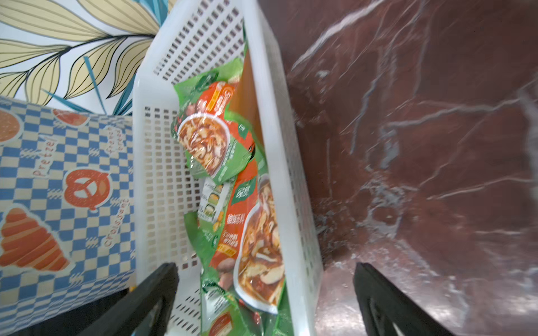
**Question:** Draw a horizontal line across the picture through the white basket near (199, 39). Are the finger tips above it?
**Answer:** No.

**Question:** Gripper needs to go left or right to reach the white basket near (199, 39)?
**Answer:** Looks like left.

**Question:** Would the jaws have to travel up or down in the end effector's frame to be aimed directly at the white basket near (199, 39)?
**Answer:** You'd move up.

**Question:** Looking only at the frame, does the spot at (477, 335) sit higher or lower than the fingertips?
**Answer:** The spot at (477, 335) is lower in the frame.

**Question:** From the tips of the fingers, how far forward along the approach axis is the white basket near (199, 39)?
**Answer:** About 233 mm, forward only.

